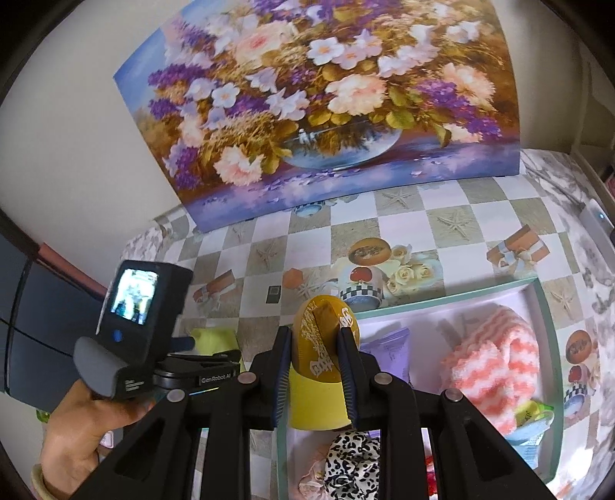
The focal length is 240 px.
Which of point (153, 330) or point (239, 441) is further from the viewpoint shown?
point (153, 330)

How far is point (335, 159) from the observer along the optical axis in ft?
0.99

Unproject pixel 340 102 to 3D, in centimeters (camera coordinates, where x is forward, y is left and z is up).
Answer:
(24.1, -3.7, 21.3)

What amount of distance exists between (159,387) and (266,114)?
1.078 ft

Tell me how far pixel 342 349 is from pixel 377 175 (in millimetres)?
279

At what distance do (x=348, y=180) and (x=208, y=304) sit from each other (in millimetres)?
289

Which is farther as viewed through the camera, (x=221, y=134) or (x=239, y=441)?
(x=221, y=134)

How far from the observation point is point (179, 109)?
257 mm

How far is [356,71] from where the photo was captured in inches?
8.16

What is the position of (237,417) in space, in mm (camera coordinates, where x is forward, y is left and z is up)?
(59, 23, -45)

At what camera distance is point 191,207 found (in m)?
0.40

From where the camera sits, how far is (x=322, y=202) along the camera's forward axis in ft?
1.18

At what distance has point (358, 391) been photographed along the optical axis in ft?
0.24

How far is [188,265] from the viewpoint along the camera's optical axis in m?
0.42

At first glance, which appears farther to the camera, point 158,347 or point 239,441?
point 158,347

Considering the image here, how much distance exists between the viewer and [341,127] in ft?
0.88

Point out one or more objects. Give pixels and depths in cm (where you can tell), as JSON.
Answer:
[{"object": "tray", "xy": [543, 308]}, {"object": "yellow sponge", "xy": [314, 400], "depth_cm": 18.1}]

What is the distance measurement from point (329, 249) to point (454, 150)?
23.1cm
